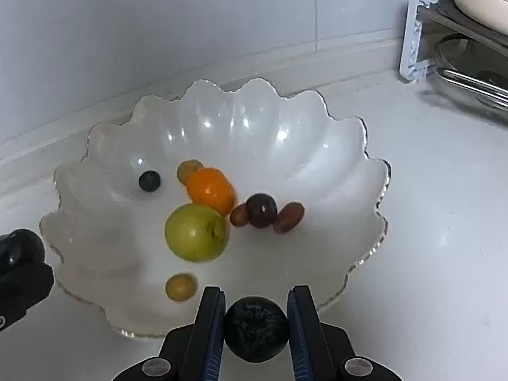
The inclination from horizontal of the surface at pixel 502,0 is 77 deg.
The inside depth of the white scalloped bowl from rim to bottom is 6 centimetres.
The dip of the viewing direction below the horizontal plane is 46 deg.
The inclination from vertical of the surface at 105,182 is 34 deg.
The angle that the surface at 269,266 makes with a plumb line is 86 deg.
